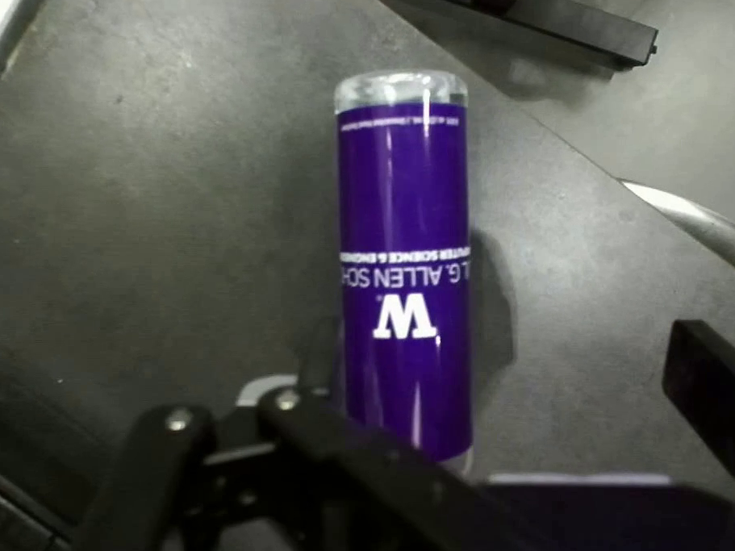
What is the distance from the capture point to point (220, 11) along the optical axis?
23.4 centimetres

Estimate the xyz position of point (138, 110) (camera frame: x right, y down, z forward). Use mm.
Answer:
(-90, -65, 238)

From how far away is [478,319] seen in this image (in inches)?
9.61

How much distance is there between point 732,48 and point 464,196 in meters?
1.14

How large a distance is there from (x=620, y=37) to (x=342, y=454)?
3.598 ft

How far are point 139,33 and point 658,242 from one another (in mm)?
224

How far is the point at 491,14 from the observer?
3.312 feet

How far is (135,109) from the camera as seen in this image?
9.39 inches

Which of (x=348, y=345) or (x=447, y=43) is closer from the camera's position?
(x=348, y=345)

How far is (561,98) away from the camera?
3.515 ft

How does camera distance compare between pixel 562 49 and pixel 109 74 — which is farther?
pixel 562 49

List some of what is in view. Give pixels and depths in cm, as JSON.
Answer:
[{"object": "purple bottle", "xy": [405, 268], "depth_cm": 18.8}]

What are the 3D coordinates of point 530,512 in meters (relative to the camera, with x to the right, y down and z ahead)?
(0.024, 0.034, 0.085)

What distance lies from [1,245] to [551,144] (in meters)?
0.22

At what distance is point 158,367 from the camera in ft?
0.81

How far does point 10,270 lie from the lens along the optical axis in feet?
0.80

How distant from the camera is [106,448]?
25.1 cm

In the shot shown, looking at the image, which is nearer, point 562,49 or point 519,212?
point 519,212
